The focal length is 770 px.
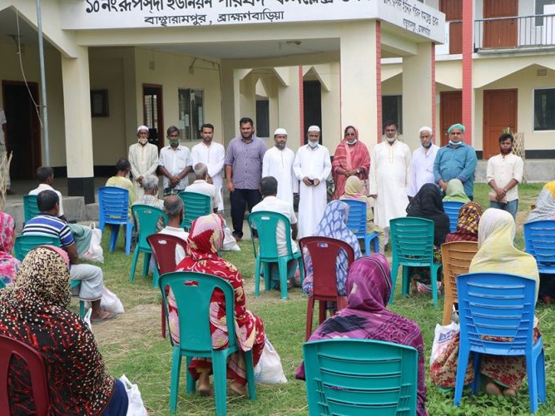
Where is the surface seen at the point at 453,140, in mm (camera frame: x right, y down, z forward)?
(2186, -841, 9494)

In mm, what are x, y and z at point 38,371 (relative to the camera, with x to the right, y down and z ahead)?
(-877, 601, 2807)

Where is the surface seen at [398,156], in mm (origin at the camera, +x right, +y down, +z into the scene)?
(1627, -701, 10328)

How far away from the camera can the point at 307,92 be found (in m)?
26.3

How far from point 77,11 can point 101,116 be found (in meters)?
4.45

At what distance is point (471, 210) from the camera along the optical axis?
236 inches

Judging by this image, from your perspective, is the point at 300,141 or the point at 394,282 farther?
the point at 300,141

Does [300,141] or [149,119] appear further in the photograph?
[300,141]

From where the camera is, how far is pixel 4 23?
1195cm

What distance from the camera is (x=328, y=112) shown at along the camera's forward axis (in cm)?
2255

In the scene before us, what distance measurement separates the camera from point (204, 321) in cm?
421

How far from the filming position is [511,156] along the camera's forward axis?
30.0 ft

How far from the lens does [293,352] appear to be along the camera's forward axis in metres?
5.52

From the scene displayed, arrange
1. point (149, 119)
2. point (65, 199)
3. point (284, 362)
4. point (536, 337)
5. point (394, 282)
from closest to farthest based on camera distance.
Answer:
point (536, 337)
point (284, 362)
point (394, 282)
point (65, 199)
point (149, 119)

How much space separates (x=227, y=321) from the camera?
424 cm

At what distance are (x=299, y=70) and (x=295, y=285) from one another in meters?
13.6

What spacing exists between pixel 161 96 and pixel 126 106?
44.3 inches

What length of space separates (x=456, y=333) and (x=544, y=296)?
2.48 m

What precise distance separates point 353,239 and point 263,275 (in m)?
2.27

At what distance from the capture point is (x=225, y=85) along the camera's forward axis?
1714cm

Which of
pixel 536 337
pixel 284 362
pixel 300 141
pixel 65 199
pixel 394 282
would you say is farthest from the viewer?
pixel 300 141

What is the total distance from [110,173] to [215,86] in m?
3.96

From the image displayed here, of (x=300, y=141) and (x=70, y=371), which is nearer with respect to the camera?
(x=70, y=371)
